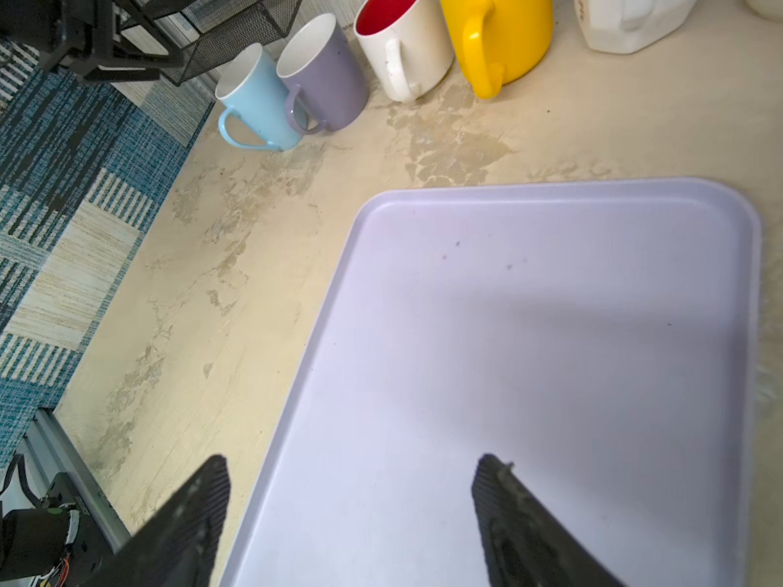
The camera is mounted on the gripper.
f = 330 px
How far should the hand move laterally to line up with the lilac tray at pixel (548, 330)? 5.1 inches right.
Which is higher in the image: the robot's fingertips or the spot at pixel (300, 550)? The robot's fingertips.
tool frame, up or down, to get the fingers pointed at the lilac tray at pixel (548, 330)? Down.
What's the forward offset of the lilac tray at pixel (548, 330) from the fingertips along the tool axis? 4.6 inches.
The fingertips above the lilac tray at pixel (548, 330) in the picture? No.
